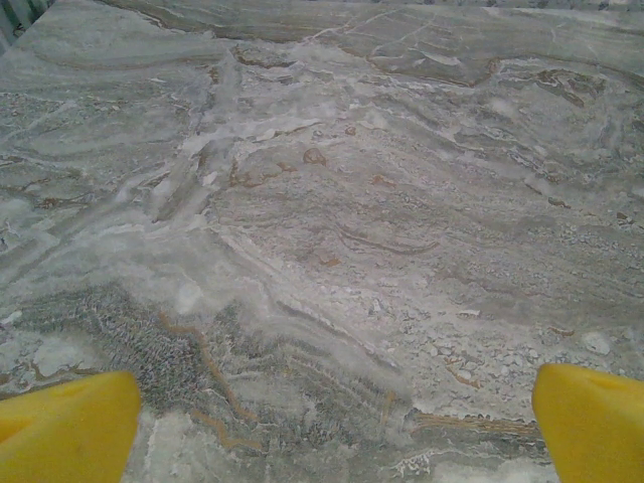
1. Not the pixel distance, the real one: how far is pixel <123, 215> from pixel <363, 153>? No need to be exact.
138 mm.
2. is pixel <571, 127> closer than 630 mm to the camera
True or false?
True.
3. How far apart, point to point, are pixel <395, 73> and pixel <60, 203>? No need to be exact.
236 mm.
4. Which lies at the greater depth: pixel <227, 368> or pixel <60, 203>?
Pixel <60, 203>.
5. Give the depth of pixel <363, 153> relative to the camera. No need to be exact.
238 mm.
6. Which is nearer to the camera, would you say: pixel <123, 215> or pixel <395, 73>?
Pixel <123, 215>.
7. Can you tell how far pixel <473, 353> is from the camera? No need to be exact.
163 mm.
